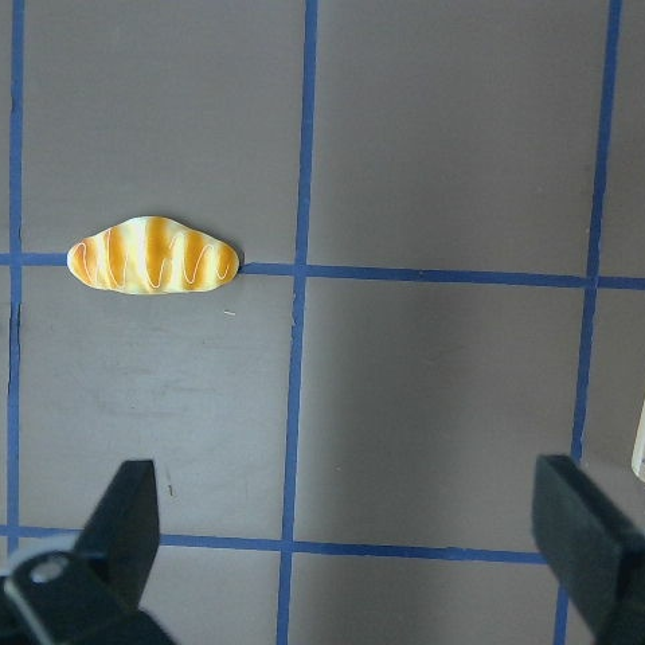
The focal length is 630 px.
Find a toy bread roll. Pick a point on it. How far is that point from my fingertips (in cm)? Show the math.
Where the fingertips would meet: at (345, 473), depth ≈ 15.9 cm
Toy bread roll: at (153, 257), depth ≈ 46.9 cm
Ahead = object depth - fingertip depth = 46.9 - 15.9 = 31.0 cm
Right of the fingertips ≈ -12.0 cm
Down from the fingertips ≈ -8.6 cm
Total distance = sqrt(ahead^2 + right^2 + down^2) = sqrt(31.0^2 + (-12.0)^2 + (-8.6)^2) = 34.3 cm
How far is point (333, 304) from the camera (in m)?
0.501
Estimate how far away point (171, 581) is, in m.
0.525
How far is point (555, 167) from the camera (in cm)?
48.6
